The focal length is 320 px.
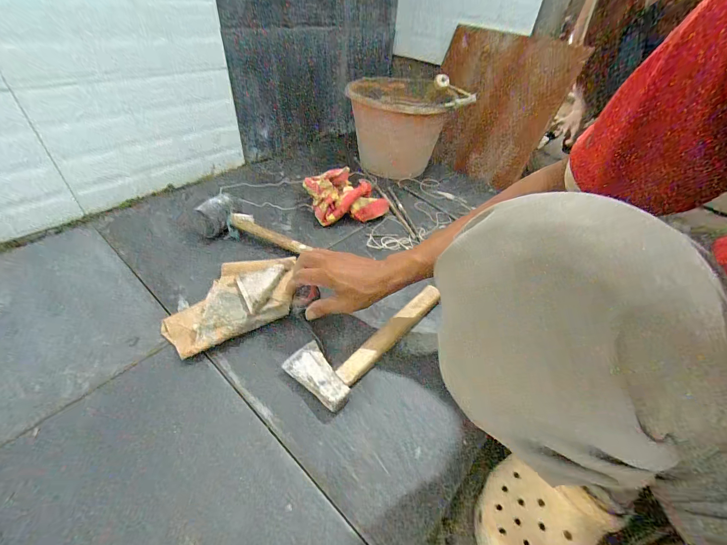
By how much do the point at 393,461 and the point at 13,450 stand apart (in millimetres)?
420

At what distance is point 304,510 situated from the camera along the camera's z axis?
1.053 feet

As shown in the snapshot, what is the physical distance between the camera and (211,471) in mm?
336

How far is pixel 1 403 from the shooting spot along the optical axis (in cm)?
38.2

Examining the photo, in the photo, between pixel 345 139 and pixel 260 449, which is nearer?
pixel 260 449

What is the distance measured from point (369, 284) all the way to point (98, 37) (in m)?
0.686

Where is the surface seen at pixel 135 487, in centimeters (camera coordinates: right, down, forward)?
(-23.4, 22.0, 32.5)

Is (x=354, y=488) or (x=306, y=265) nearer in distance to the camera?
(x=354, y=488)

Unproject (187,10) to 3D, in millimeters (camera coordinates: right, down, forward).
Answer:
(-350, -520, 628)

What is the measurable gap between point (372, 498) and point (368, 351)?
0.538ft

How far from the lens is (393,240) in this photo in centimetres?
66.4

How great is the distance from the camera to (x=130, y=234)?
615 millimetres

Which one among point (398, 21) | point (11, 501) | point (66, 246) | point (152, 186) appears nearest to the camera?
point (11, 501)

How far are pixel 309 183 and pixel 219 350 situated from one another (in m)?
0.389

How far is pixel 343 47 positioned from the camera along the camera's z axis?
77.6cm

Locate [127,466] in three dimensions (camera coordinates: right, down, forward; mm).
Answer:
(-255, 209, 341)

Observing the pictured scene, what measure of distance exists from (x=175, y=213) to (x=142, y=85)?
28.5cm

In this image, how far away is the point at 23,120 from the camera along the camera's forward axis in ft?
1.867

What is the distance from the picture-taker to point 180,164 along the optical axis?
83.2cm

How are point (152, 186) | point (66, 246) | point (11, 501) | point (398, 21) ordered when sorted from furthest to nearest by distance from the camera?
point (398, 21) → point (152, 186) → point (66, 246) → point (11, 501)

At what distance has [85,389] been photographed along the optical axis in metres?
0.404

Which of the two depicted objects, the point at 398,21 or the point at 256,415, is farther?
the point at 398,21

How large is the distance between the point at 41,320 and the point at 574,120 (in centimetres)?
152.8
